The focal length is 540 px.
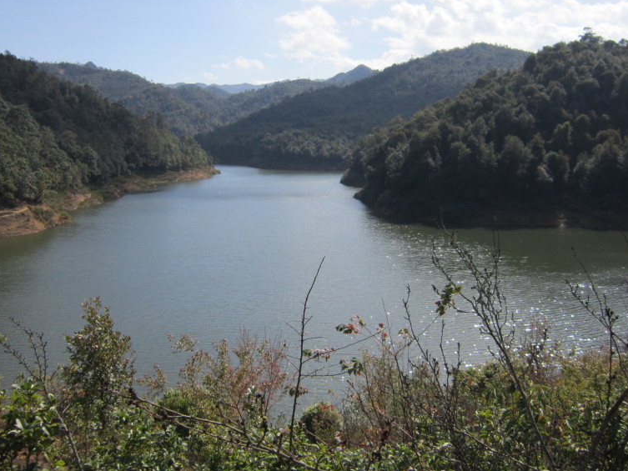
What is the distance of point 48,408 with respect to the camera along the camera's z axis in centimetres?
264

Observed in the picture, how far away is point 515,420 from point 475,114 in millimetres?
44598

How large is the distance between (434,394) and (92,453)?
18.7 feet

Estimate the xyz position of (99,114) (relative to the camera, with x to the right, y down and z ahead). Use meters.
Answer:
(-26.72, -15.09, 66.52)

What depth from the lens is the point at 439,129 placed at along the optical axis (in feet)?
142

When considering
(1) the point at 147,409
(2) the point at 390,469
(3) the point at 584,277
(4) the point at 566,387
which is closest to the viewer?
(1) the point at 147,409

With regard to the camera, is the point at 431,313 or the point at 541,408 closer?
the point at 541,408

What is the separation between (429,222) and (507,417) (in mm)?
33988

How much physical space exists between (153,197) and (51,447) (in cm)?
5490

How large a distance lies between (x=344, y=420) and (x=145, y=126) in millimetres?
66845

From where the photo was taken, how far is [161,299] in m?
20.0

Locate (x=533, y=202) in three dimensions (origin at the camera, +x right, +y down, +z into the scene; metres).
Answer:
(14.90, -2.29, 37.03)

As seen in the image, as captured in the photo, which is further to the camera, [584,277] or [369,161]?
[369,161]

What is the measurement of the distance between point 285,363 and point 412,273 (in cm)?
1172

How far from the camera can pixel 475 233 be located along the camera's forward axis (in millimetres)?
33168

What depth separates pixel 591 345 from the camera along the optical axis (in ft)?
53.0

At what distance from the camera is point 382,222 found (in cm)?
3771

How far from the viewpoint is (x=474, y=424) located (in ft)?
14.3

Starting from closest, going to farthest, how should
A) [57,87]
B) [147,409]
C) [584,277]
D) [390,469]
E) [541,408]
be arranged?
[147,409] < [541,408] < [390,469] < [584,277] < [57,87]

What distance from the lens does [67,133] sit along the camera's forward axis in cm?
5459

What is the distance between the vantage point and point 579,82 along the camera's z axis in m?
43.7

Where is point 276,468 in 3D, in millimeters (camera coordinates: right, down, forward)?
(-293, 1811, 4272)

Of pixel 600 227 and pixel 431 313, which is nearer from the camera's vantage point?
pixel 431 313
